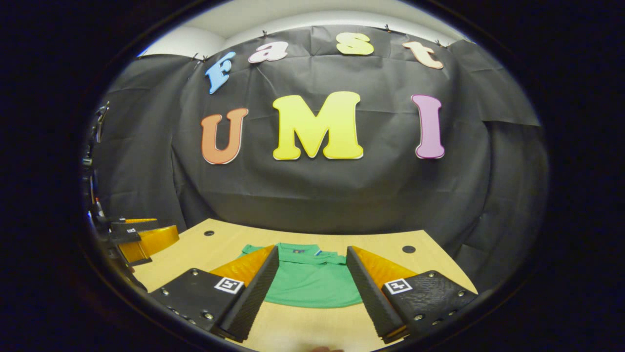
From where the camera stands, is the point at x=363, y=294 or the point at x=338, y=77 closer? the point at x=363, y=294
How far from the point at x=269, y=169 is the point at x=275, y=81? 47.7 centimeters
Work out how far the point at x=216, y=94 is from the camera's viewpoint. 63.9 centimeters
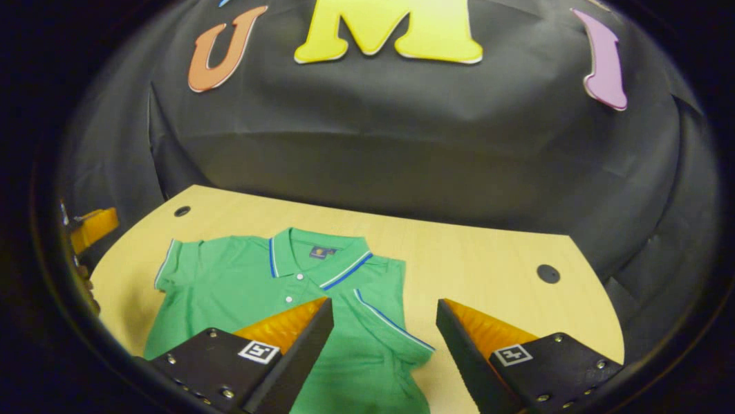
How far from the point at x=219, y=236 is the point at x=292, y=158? 24.5 centimeters
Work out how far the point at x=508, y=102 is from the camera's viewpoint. 28.7 centimeters
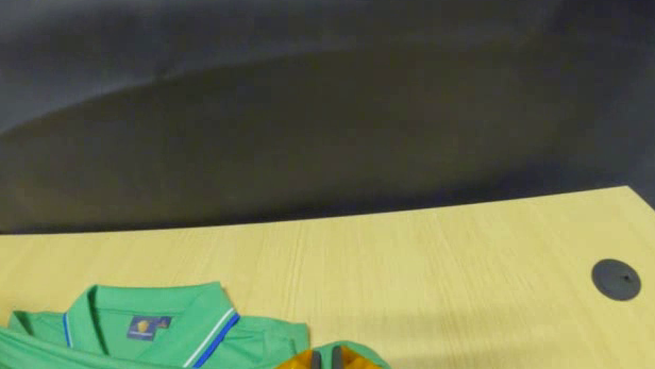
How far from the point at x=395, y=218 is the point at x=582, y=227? 19.8 centimeters
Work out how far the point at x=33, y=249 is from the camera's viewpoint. 34.5 centimeters
